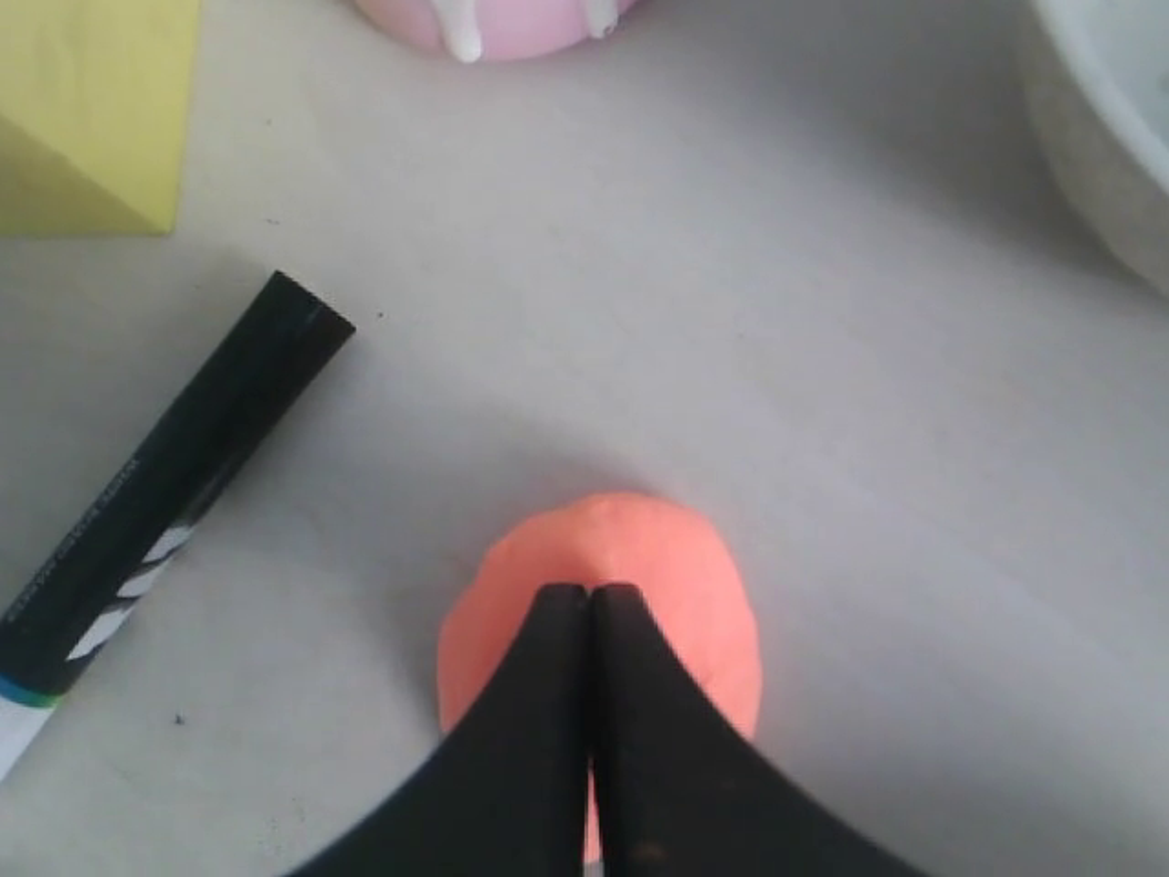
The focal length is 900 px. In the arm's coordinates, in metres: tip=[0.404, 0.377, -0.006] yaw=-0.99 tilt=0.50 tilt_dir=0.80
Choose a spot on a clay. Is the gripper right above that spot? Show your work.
Clay: at (674, 567)
Going straight down, the gripper lands at: (605, 634)
Error right in the picture: about 0.011 m
Error up in the picture: about 0.011 m
Picture right, in the arm's axes = (cos(yaw), sin(yaw)) = (cos(-0.99), sin(-0.99)) = (0.549, -0.836)
Picture up, in the arm's axes = (-sin(yaw), cos(yaw)) = (0.836, 0.549)
Move = error right * picture right + error up * picture up = 0.011 * (0.549, -0.836) + 0.011 * (0.836, 0.549) = (0.015, -0.003) m
Goal = tip + move = (0.404, 0.377) + (0.015, -0.003) = (0.419, 0.374) m
Length of the move = sqrt(0.015^2 + (-0.003)^2) = 0.015 m
Lined up (within 0.02 m)? 0.015 < 0.02, so yes
